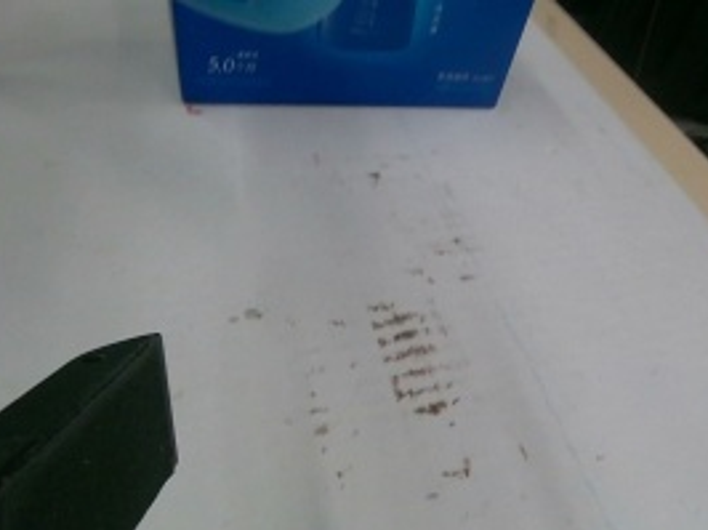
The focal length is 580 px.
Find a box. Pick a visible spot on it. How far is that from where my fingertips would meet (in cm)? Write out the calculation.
Where the fingertips would meet: at (444, 352), depth: about 11.2 cm
Box: at (267, 51), depth: about 38.9 cm
Ahead = object depth - fingertip depth = 38.9 - 11.2 = 27.7 cm
Right of the fingertips: about -9.7 cm
Down from the fingertips: about -18.7 cm
Distance = sqrt(ahead^2 + right^2 + down^2) = sqrt(27.7^2 + (-9.7)^2 + (-18.7)^2) = 34.8 cm
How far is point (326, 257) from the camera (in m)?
0.333
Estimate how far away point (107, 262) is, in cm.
30.2
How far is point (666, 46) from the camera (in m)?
1.837
